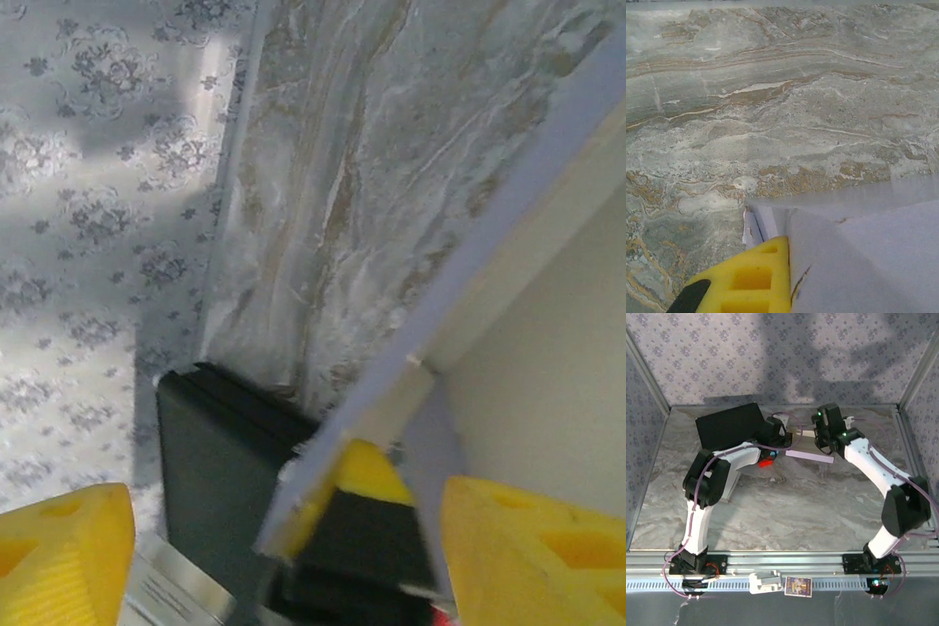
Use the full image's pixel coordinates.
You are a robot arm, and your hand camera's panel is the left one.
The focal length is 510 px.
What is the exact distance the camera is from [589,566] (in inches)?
2.87

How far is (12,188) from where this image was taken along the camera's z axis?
0.348 meters

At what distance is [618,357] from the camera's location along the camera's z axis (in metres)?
0.234

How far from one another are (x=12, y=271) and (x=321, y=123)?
26.2 cm

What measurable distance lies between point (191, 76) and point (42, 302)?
0.221m

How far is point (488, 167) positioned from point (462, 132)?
24mm

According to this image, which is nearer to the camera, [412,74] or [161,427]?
[412,74]

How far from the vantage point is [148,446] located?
2.059ft

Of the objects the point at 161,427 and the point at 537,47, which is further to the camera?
the point at 161,427

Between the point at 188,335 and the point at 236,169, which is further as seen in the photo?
the point at 188,335

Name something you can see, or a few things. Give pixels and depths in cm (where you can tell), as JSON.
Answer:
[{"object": "black slab", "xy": [215, 456], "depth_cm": 40.4}, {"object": "box", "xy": [567, 300]}, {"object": "table", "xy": [345, 157], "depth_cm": 33.3}]

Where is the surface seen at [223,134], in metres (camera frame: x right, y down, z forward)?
(-0.077, -0.153, 0.434)

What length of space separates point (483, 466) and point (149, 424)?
1.395 feet

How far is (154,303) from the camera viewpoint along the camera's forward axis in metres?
0.497

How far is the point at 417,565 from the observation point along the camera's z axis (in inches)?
7.88

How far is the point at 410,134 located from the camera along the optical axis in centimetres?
29.6

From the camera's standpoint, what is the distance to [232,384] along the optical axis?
1.485ft

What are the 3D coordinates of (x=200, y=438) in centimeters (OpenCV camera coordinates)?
(-9.4, 10.5, 41.9)
